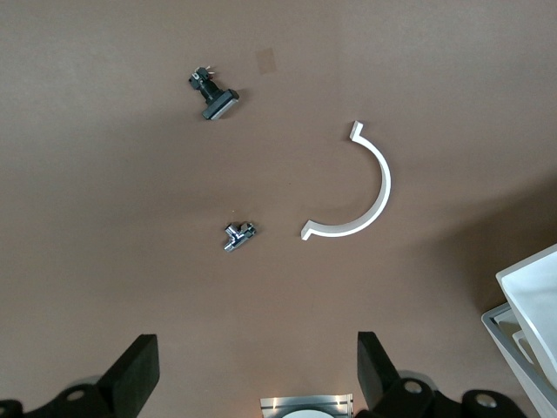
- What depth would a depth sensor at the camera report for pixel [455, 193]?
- About 20.3 in from the camera.
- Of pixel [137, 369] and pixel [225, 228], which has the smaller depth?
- It looks like pixel [137, 369] is nearer.
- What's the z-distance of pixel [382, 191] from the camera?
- Pixel [382, 191] sits about 20.0 in away.
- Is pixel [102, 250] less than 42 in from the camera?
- Yes.
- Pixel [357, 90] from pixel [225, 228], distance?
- It's about 11.1 in.
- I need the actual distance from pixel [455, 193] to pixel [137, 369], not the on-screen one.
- roughly 20.2 in
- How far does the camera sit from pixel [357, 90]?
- Its depth is about 18.2 in.
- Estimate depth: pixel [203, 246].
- 22.1 in from the camera.
